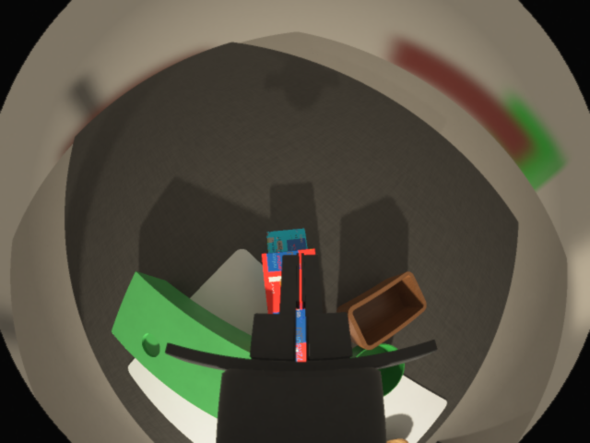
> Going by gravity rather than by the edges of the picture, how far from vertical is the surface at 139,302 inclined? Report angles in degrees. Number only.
90
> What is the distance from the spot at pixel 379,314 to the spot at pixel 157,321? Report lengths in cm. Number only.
26.6
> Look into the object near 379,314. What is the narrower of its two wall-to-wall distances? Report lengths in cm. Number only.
4.6
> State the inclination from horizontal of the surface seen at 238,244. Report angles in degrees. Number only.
1
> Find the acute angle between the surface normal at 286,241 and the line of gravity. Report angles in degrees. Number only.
0
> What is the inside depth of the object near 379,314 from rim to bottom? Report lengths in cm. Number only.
4.7
